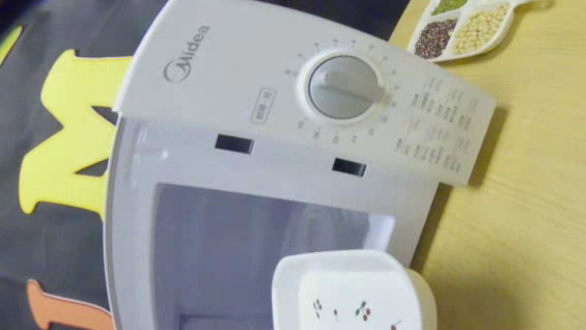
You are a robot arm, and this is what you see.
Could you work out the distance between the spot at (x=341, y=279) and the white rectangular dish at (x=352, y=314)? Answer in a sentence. That's roughly 2.8 cm.
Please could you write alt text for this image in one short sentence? A sideways view of a white Midea microwave with a white bowl in front of it.
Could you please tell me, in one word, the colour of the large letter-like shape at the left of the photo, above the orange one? Yellow
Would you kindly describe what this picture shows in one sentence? A white Midea microwave, seen sideways, stands on a light wooden surface with a white bowl in front of its door and a divided dish of beans or grains nearby, against a dark background with colourful letter-like shapes.
